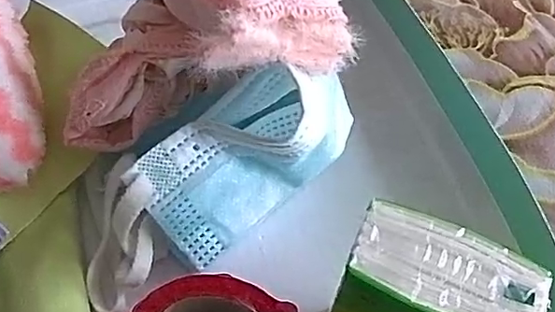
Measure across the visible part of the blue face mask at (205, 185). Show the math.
Physical span ≈ 9.2 cm
Endpoints: (91, 260), (344, 95)
Span in the image = √((344 − 91)² + (260 − 95)²) = 302 px
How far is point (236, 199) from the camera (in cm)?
17.5
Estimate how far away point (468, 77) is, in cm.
22.5
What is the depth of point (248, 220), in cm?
17.8
